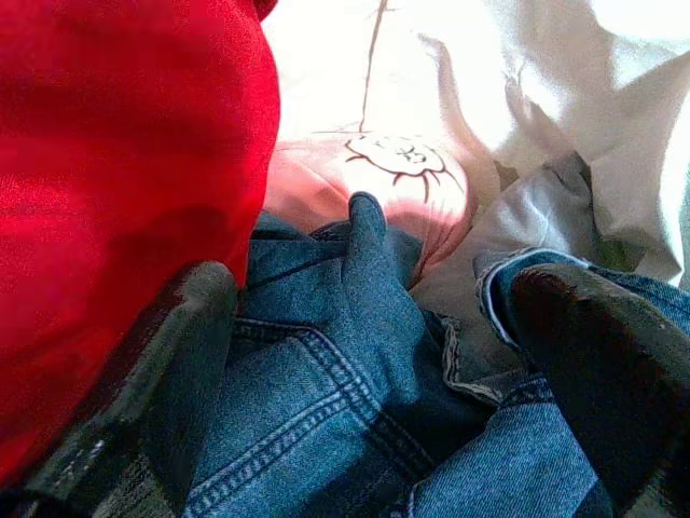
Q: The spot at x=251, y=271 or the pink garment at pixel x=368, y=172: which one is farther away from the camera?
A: The pink garment at pixel x=368, y=172 is more distant.
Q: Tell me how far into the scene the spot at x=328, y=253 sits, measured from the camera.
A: The camera is 20.5 cm from the spot at x=328, y=253.
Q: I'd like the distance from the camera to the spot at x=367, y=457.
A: Depth: 16.0 cm.
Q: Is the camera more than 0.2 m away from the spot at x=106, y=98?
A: Nope
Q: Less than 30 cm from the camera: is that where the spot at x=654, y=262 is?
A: Yep
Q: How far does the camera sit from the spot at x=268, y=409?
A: About 15.5 cm from the camera.
